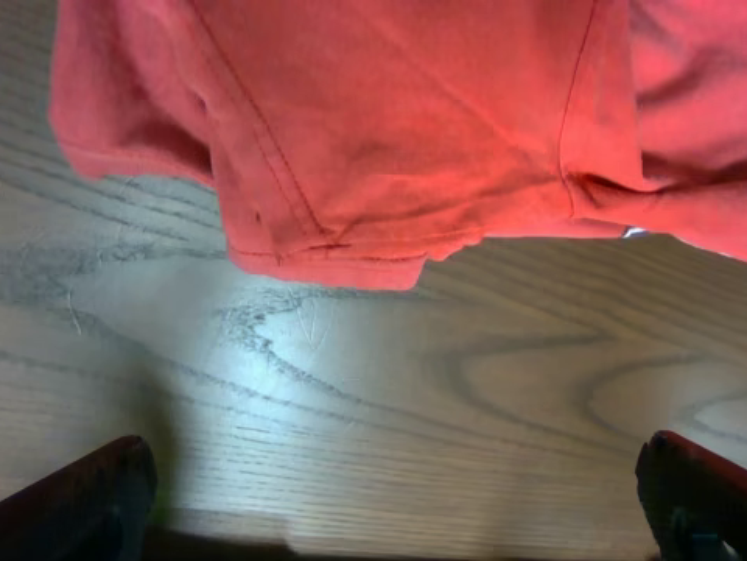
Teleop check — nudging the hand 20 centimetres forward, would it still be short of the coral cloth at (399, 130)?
nope

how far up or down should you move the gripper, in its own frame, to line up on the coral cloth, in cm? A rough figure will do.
4 up

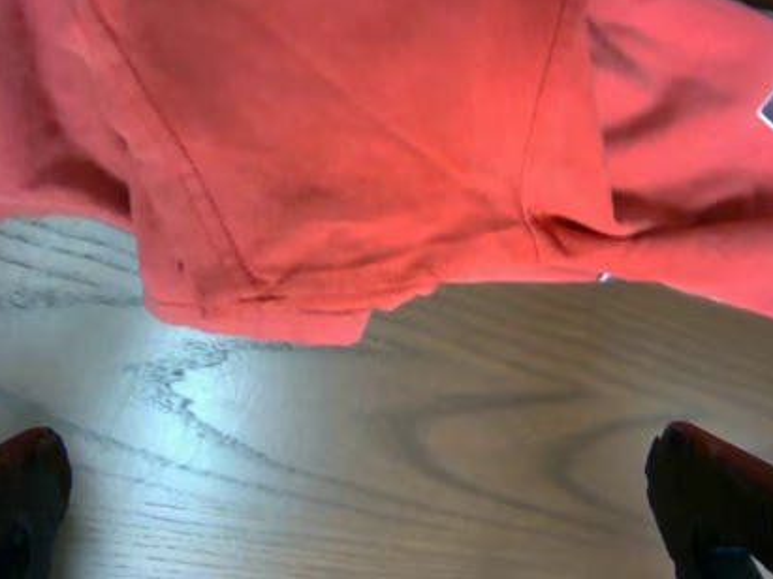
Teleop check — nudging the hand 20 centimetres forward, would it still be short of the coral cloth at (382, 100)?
nope

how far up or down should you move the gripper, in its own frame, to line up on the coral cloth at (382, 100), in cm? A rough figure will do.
3 up

